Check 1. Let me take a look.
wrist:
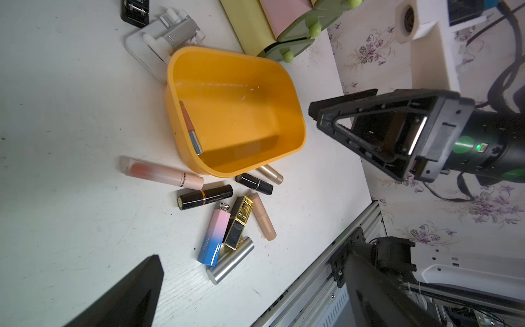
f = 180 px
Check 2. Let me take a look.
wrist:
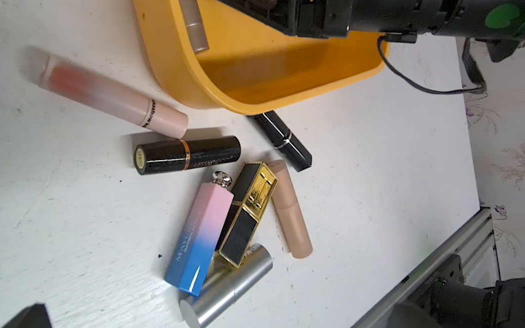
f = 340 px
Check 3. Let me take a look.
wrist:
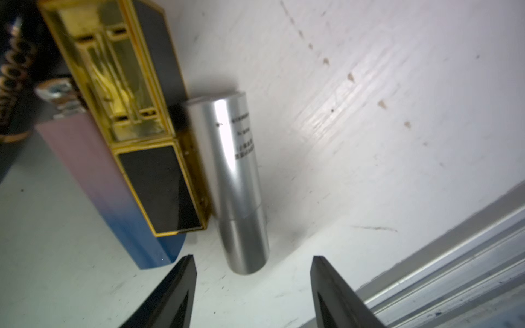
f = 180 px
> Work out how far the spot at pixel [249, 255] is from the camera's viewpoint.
Around 82 mm.
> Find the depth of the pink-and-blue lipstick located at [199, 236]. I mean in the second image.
230 mm from the camera.
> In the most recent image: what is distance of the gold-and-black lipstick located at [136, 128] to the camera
Close to 59 mm.
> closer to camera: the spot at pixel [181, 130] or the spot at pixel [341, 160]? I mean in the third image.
The nearer one is the spot at pixel [181, 130].
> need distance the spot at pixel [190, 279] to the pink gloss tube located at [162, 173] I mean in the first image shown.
About 136 mm, straight-line.
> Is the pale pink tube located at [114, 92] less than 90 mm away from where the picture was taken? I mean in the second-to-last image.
no
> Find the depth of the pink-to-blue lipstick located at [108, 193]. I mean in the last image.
Looks like 69 mm.
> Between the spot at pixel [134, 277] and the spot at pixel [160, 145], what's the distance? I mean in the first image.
Best guess: 199 mm.
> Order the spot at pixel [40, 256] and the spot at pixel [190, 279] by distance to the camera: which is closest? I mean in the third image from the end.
The nearer one is the spot at pixel [40, 256].
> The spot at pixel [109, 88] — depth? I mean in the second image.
Approximately 190 mm.
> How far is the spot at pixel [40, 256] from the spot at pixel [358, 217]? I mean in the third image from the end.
That's roughly 699 mm.
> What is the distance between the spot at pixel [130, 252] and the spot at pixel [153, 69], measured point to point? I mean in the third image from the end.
It's about 218 mm.
